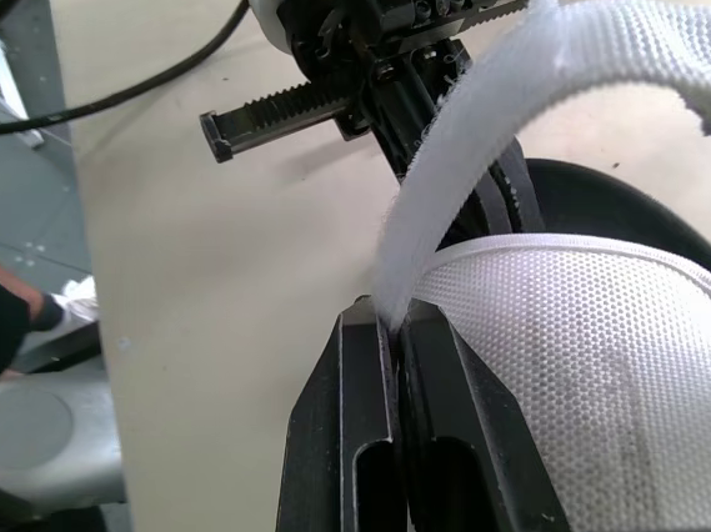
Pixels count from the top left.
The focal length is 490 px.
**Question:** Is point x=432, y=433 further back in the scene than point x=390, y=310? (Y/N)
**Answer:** N

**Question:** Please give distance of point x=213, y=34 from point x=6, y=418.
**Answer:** around 25.6 cm

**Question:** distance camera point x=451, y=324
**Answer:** around 8.9 cm

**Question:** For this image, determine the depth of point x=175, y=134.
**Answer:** around 20.4 cm

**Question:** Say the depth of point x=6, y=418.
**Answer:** around 29.2 cm

